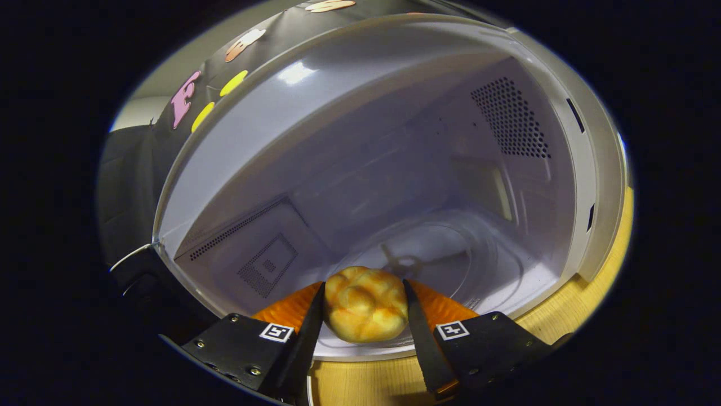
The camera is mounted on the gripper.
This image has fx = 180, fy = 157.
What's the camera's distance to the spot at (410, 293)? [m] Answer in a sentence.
Judging by eye, the spot at (410, 293) is 0.11 meters from the camera.
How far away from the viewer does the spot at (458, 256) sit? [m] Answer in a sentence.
In this image, the depth of the spot at (458, 256) is roughly 0.20 meters.
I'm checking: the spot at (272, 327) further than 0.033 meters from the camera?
Yes
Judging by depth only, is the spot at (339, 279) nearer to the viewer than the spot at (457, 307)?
No
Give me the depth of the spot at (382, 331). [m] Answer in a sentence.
Looking through the camera, the spot at (382, 331) is about 0.09 meters away.
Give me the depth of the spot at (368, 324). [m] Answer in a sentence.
The camera is separated from the spot at (368, 324) by 0.09 meters.
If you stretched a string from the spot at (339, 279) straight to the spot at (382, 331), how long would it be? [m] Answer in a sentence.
The spot at (382, 331) lies at a distance from the spot at (339, 279) of about 0.05 meters.
